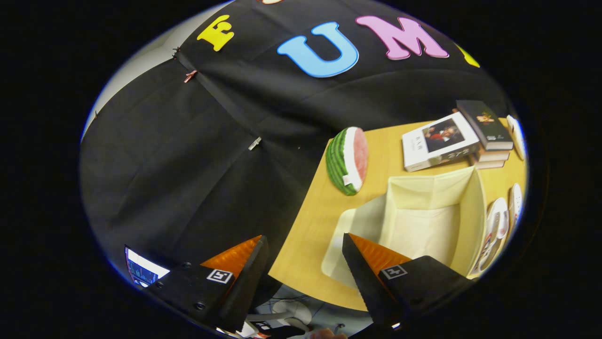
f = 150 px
Give the depth of the storage box @ (425,221) relative to the camera.

Relative to the camera, the storage box @ (425,221) sits at a depth of 28.1 centimetres.

From where this photo was taken, how far away is the watermelon slice @ (348,160)?

The watermelon slice @ (348,160) lies at roughly 47.5 centimetres from the camera.

How far do you reckon the wooden table @ (310,221) is from the storage box @ (425,221)?

Going straight from the wooden table @ (310,221) to the storage box @ (425,221) covers 38.6 centimetres.

Compare the depth of the spot at pixel (226,165) and the wooden table @ (310,221); which is closer to the camera?

From the camera's viewpoint, the closer of the spot at pixel (226,165) and the wooden table @ (310,221) is the wooden table @ (310,221).

What's the z-distance of the spot at pixel (282,121) from the camera?

From the viewpoint of this photo, the spot at pixel (282,121) is 83.3 centimetres away.

distance from camera to the spot at pixel (286,221)?

The distance from the camera to the spot at pixel (286,221) is 100.1 centimetres.

